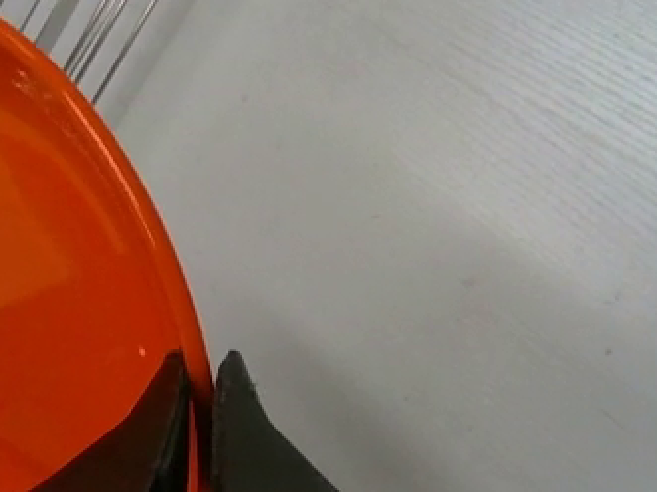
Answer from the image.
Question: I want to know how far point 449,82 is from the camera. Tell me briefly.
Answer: Somewhere near 448 mm.

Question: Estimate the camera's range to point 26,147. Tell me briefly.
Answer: Roughly 175 mm.

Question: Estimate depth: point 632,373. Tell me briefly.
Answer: About 403 mm from the camera.

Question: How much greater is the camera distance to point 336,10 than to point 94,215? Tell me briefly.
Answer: Roughly 306 mm.

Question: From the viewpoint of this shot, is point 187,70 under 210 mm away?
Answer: Nope

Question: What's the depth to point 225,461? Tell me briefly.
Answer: Close to 89 mm.

